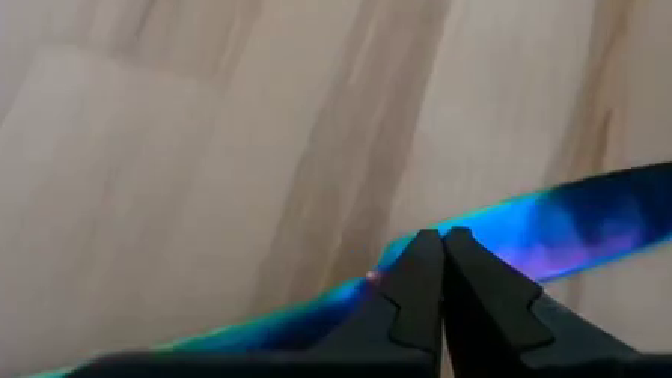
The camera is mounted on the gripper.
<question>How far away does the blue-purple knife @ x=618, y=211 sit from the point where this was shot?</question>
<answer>107 millimetres</answer>
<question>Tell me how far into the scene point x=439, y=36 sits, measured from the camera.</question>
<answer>121 millimetres</answer>
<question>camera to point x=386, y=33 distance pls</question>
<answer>121 millimetres</answer>
